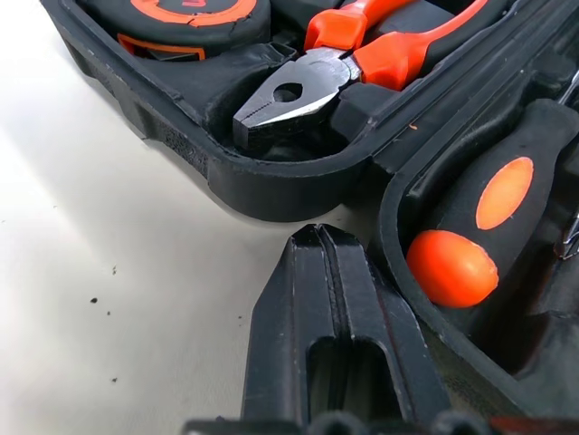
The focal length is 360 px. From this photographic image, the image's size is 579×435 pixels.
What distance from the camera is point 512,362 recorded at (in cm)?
7.8

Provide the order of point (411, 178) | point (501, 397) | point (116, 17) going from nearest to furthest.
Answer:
point (501, 397), point (411, 178), point (116, 17)

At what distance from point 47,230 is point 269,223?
0.202ft

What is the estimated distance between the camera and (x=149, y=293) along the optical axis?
0.091 m

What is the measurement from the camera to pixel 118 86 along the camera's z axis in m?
0.099

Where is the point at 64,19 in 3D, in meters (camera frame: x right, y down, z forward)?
(-0.066, -0.059, 0.103)

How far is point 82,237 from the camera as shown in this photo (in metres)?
0.097

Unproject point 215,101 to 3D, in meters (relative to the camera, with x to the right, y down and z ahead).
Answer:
(-0.019, -0.031, 0.093)

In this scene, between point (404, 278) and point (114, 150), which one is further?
point (114, 150)

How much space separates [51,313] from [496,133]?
132mm

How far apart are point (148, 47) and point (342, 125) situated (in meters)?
0.063

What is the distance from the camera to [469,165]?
0.331 feet

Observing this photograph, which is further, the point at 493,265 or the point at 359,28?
the point at 359,28

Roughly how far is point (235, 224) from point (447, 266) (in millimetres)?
58

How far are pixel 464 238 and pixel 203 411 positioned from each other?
72mm

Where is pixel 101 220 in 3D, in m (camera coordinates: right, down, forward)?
(-0.054, 0.000, 0.101)

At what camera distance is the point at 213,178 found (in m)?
0.090

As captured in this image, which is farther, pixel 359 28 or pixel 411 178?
pixel 359 28

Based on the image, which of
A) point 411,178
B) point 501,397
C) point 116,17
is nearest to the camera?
point 501,397

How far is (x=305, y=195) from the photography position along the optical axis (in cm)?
9.0

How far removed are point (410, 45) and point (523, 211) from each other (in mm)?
58

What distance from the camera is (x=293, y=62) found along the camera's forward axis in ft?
0.341

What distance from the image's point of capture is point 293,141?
0.101 metres
